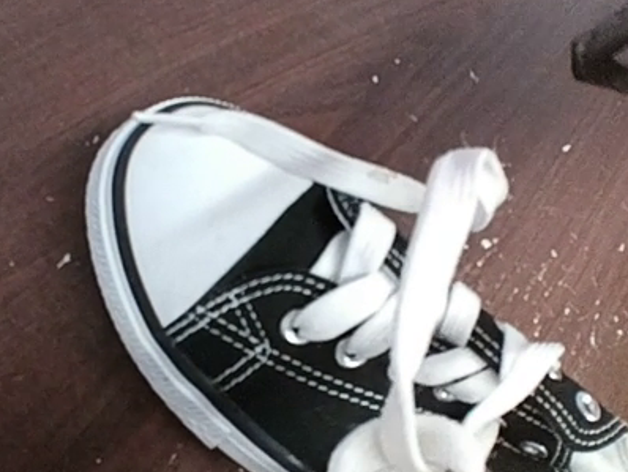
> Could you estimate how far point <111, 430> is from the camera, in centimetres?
14 cm
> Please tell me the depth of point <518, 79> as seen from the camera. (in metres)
0.29 m
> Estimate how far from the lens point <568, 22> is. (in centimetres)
35 cm
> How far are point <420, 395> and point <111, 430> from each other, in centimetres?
9 cm
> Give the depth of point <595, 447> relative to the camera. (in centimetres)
13 cm
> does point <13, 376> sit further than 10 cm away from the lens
yes
